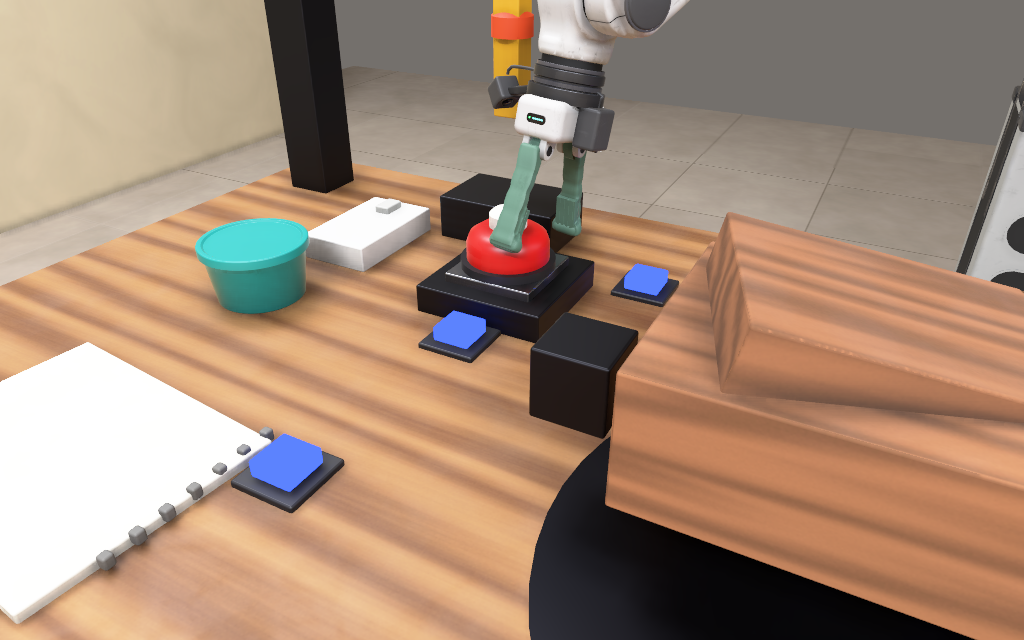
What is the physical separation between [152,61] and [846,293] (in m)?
3.42

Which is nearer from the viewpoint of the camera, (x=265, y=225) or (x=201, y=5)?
(x=265, y=225)

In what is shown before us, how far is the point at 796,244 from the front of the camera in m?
0.42

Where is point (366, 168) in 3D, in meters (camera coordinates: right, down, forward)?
(-0.211, -0.220, 1.074)

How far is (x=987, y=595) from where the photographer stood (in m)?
0.32

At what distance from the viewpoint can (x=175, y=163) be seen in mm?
3360

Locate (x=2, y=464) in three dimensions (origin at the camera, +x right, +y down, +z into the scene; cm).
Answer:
(-35.1, 10.0, 51.0)

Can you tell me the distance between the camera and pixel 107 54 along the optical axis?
2.96 m

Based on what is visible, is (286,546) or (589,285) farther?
(589,285)

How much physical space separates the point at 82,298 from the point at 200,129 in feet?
9.90

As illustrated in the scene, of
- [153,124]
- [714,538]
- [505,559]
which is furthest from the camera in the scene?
[153,124]

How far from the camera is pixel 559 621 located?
1.344 feet

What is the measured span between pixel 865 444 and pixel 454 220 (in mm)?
595

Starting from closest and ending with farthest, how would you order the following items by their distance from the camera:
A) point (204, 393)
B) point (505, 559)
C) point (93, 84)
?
point (505, 559) < point (204, 393) < point (93, 84)

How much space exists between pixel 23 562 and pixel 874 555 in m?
0.47

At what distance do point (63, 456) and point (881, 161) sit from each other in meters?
3.74

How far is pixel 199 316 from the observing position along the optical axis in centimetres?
70.2

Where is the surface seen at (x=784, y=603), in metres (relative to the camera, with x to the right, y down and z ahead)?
(0.155, 0.161, 0.420)

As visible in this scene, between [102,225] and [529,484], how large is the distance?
2847 millimetres

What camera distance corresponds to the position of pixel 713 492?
36.9 cm

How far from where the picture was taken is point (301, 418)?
0.57 metres

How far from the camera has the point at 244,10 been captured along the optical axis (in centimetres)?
349.6

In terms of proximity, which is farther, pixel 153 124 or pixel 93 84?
pixel 153 124
